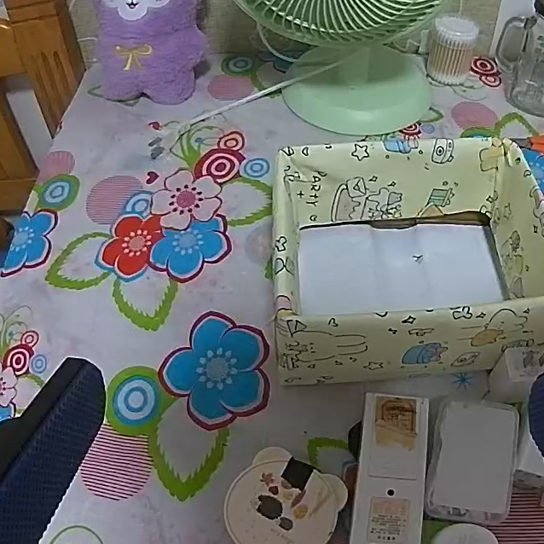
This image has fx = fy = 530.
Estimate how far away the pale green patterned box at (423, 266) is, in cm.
41.5
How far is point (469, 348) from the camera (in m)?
0.341
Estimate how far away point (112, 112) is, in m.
0.596
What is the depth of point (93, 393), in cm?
10.3
